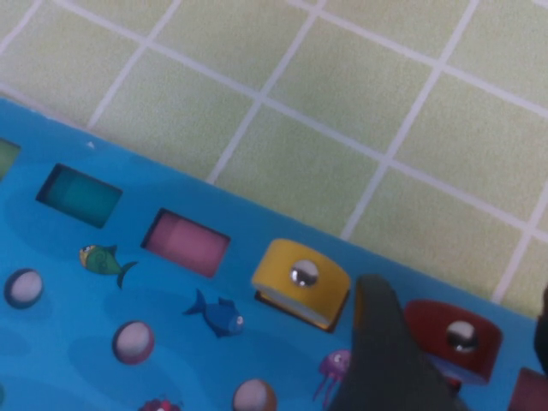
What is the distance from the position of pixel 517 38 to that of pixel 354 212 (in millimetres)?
81

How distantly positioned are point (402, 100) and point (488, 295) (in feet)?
0.219

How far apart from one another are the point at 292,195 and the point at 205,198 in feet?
0.090

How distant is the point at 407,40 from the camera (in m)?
0.176

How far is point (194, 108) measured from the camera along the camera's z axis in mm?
177

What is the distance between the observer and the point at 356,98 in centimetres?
17.2

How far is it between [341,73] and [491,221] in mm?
68

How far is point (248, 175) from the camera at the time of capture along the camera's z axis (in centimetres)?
16.8

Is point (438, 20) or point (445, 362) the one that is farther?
point (438, 20)

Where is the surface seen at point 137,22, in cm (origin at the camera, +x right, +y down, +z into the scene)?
(-4.7, -6.9, 18.9)

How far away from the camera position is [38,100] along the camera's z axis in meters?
0.183

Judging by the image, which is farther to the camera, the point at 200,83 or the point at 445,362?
the point at 200,83

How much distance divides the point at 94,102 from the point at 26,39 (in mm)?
40

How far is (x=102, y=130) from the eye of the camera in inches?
6.98

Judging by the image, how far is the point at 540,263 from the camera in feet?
0.493

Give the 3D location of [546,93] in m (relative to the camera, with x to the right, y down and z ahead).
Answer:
(0.089, -0.037, 0.166)

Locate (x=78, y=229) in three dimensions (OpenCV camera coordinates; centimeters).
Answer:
(-5.8, 0.5, 16.0)

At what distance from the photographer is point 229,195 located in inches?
6.27

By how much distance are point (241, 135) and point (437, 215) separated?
67mm

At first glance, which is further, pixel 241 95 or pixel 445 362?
pixel 241 95

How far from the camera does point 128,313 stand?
0.498 feet
